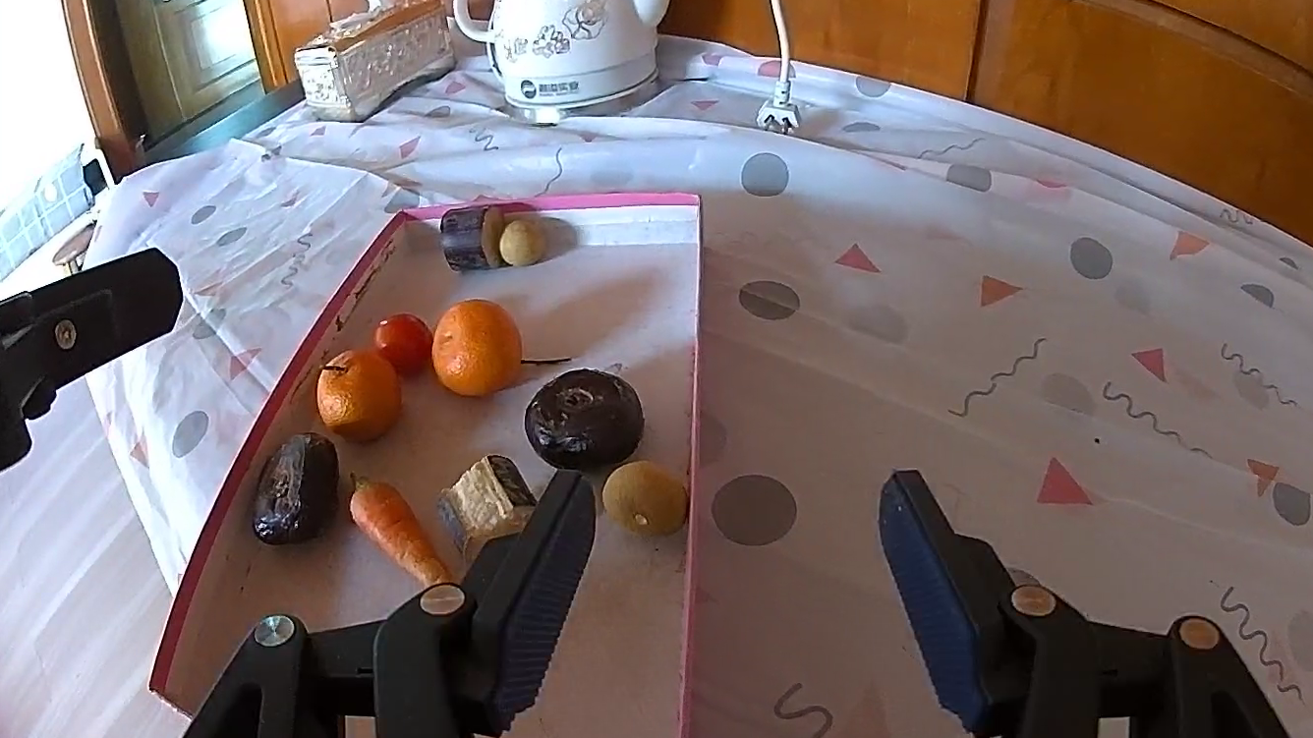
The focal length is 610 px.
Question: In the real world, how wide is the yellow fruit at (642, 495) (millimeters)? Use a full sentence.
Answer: The physical width of the yellow fruit at (642, 495) comes out to 28 mm.

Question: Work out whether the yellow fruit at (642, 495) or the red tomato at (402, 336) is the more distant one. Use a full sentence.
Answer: Depth comparison of the yellow fruit at (642, 495) and the red tomato at (402, 336): the farther is the red tomato.

